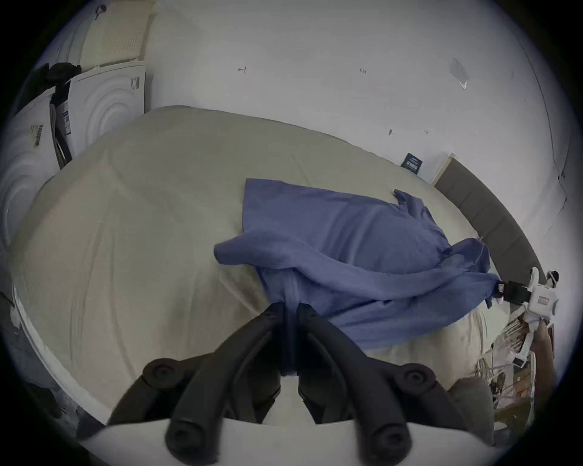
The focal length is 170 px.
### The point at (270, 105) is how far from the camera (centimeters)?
The point at (270, 105) sits about 79.8 centimetres away.

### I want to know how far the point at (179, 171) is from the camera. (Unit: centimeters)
About 29.2 centimetres from the camera.

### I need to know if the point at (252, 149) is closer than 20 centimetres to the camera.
No

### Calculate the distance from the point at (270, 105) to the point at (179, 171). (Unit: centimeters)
Close to 79.5 centimetres.

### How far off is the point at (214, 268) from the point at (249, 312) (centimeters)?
It's about 6.8 centimetres.

